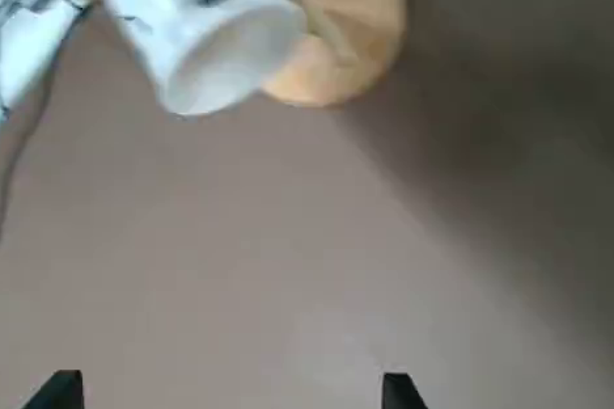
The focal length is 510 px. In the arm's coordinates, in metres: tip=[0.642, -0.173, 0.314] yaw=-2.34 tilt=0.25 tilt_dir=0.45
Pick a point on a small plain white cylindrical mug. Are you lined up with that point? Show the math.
Small plain white cylindrical mug: at (210, 55)
Spot straight below the gripper: (340, 256)
Gap right in the image: about -0.056 m
Gap up in the image: about 0.135 m
Image right, in the arm's axes = (cos(yaw), sin(yaw)) = (cos(-2.34), sin(-2.34)) = (-0.696, -0.718)
Image up, in the arm's axes = (-sin(yaw), cos(yaw)) = (0.718, -0.696)
Move = gap right * image right + gap up * image up = -0.056 * (-0.696, -0.718) + 0.135 * (0.718, -0.696) = (0.136, -0.054) m
Target = tip + move = (0.642, -0.173) + (0.136, -0.054) = (0.778, -0.227) m
Distance to move = sqrt(0.136^2 + (-0.054)^2) = 0.146 m
Lined up (within 0.02 m)? 0.146 >= 0.02, so no
